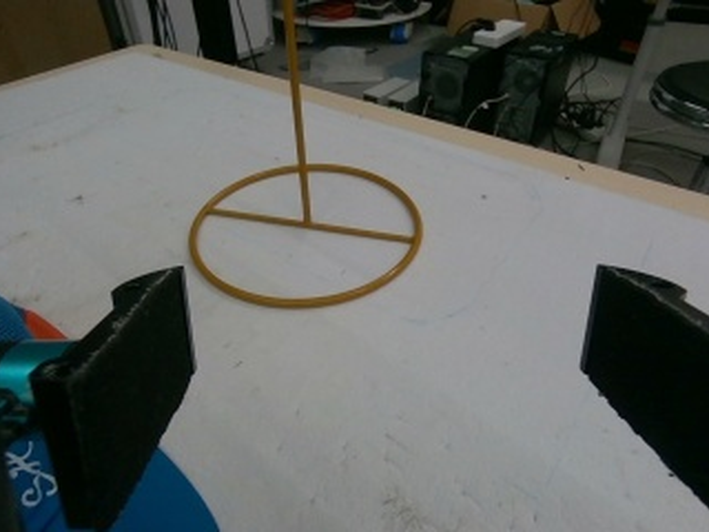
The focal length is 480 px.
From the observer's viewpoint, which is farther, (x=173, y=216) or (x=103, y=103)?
(x=103, y=103)

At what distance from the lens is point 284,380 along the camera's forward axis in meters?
0.235

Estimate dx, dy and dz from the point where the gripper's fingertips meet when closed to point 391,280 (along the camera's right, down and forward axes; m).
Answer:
(0.017, 0.000, 0.175)

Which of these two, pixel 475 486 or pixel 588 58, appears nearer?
pixel 475 486

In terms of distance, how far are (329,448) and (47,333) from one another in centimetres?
13.5

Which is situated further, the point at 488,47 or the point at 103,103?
the point at 488,47

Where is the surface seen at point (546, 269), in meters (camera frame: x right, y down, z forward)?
(0.115, 0.002, 0.294)

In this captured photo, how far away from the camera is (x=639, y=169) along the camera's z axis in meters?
1.612

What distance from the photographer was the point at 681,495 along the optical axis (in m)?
0.193

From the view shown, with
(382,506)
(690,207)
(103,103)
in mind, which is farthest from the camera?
(103,103)

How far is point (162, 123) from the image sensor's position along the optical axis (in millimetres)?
469

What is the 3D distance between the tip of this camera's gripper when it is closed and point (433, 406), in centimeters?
12.8

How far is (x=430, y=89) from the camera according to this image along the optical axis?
1539 mm

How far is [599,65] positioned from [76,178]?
101.97 inches

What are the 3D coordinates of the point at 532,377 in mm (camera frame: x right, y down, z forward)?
(86, 54, 235)

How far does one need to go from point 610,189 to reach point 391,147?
173 mm

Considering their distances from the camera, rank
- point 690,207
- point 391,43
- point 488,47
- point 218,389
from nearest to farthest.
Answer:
point 218,389 < point 690,207 < point 488,47 < point 391,43

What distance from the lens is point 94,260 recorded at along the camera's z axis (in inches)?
12.11

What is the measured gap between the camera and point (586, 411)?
221 mm

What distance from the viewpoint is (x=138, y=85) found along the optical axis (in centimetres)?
55.3

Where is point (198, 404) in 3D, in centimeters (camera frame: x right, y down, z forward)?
(-7.4, 6.6, 22.4)

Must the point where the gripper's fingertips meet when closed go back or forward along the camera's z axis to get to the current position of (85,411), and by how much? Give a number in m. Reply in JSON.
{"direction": "back", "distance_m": 0.051}

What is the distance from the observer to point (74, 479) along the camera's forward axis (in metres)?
0.061

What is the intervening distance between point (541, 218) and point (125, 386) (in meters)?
0.313

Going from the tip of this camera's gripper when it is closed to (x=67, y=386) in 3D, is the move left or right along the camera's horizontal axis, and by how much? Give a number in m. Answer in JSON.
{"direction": "left", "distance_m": 0.041}

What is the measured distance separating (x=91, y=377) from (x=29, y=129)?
520mm

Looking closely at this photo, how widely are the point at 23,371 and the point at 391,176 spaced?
13.03 inches
